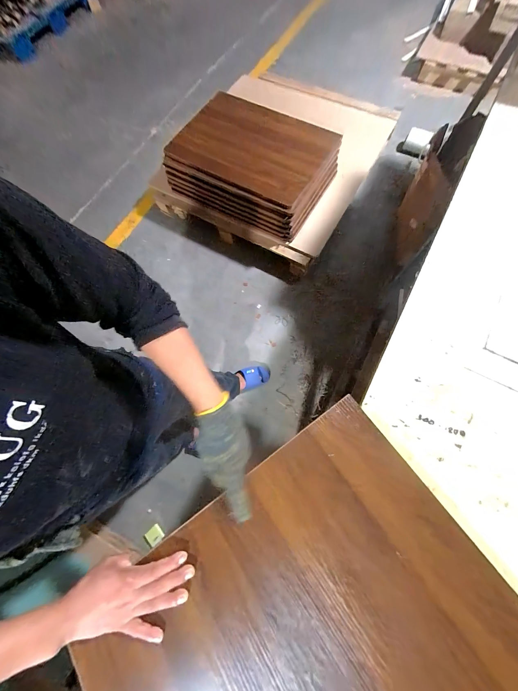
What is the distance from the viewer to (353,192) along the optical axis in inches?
63.20

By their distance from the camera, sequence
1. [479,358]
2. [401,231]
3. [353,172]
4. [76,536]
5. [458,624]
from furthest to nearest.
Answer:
[353,172] → [401,231] → [479,358] → [76,536] → [458,624]

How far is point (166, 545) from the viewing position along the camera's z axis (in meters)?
0.38

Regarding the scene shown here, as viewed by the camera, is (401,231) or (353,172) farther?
(353,172)

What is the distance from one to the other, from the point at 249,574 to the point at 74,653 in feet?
0.87

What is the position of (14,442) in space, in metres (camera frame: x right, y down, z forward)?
(-0.191, 0.076, 0.191)

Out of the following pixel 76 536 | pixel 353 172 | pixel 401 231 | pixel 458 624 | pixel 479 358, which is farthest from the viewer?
pixel 353 172

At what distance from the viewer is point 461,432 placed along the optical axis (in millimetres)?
415

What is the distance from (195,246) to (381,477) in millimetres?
1468

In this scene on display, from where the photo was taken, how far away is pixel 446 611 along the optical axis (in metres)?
0.33

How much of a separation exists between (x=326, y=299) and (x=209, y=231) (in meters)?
0.82

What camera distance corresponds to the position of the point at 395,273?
121.0 cm

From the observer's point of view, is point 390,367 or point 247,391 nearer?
point 390,367

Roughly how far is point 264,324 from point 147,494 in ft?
3.26

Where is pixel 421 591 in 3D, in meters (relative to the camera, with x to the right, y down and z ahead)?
(0.226, 0.342, 0.341)

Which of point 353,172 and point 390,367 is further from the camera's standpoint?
point 353,172

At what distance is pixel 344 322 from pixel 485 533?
1.02 m

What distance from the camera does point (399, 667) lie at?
0.32 meters

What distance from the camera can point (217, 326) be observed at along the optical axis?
4.497ft

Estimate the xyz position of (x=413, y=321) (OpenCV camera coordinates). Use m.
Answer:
(0.298, -0.046, 0.472)

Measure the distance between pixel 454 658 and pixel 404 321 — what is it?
48.0 centimetres

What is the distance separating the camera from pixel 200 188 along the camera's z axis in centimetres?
132.3

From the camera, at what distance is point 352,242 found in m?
1.33
